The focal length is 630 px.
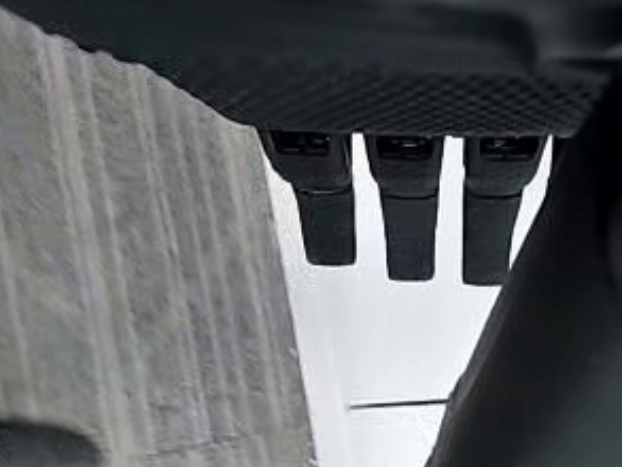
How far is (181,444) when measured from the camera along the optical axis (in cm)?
56.5

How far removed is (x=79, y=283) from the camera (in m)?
0.582

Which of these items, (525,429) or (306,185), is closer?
(525,429)

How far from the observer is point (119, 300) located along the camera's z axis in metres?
0.585

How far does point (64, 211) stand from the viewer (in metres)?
0.594

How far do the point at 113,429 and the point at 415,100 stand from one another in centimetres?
54.0

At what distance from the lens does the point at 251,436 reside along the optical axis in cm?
58.0

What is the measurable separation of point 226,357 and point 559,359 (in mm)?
560

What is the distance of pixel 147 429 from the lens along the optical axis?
562 millimetres

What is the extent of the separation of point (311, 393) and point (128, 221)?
8.57 inches

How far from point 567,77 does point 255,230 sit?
22.48 inches

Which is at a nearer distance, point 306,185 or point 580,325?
point 580,325

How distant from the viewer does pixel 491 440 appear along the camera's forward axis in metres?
0.057

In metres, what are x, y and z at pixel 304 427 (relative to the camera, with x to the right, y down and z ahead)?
(-0.007, 0.182, 0.592)

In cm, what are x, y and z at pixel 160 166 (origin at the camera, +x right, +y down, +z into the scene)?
(-12.9, -5.7, 62.3)

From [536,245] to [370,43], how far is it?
0.023 meters

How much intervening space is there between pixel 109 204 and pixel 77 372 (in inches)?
5.71

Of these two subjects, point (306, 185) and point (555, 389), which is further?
point (306, 185)

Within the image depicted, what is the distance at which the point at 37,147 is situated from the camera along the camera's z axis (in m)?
0.602

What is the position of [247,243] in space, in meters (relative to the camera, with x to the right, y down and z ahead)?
(-0.057, 0.010, 0.624)

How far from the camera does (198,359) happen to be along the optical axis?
586mm
